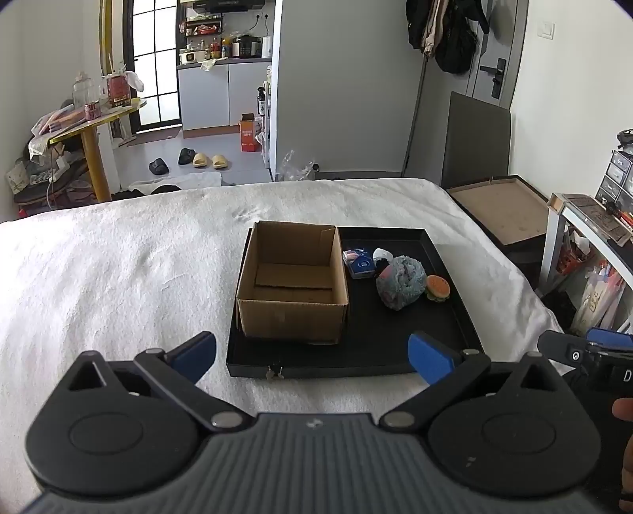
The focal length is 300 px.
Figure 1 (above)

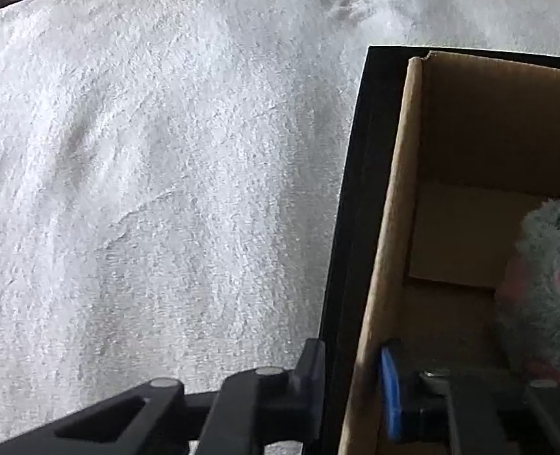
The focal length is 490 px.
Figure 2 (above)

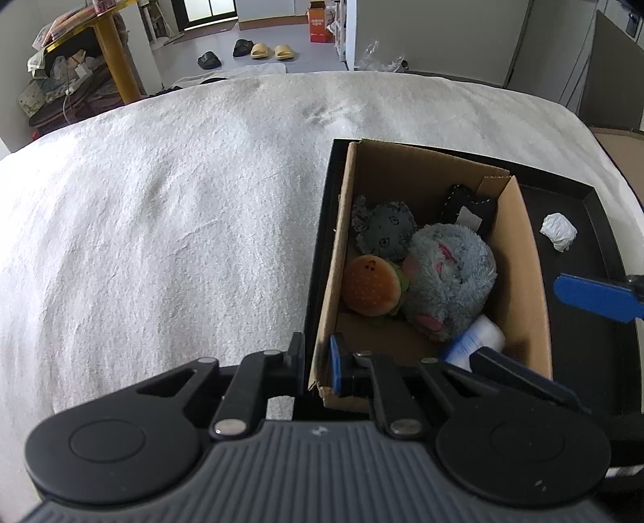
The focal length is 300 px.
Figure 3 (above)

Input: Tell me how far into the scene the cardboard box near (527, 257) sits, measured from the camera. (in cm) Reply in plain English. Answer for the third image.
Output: The cardboard box near (527, 257) appears at a camera distance of 17 cm.
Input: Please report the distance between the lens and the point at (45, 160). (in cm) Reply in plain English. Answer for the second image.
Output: From where the picture was taken, the point at (45, 160) is about 35 cm away.
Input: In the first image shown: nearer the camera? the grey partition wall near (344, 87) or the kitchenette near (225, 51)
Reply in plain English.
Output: Of the grey partition wall near (344, 87) and the kitchenette near (225, 51), nearest the camera position is the grey partition wall.
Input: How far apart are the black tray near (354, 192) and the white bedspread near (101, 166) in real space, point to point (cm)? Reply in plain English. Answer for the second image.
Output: distance from the black tray near (354, 192) to the white bedspread near (101, 166) is roughly 19 cm
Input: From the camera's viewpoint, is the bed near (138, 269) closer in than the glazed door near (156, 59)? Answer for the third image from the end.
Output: yep
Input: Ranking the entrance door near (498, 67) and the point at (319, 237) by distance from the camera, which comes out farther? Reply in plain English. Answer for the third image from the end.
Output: Out of the entrance door near (498, 67) and the point at (319, 237), the one further from the camera is the entrance door near (498, 67).
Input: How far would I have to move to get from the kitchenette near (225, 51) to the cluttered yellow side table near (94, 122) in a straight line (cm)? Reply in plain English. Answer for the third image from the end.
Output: Between the kitchenette near (225, 51) and the cluttered yellow side table near (94, 122), the distance is 201 cm.
